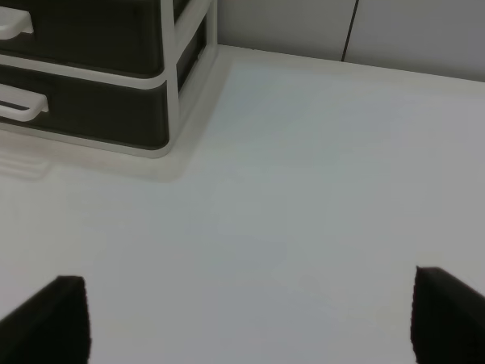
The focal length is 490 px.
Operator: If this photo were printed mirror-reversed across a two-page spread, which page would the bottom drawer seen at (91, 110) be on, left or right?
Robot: right
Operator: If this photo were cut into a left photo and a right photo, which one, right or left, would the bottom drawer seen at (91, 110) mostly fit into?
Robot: left
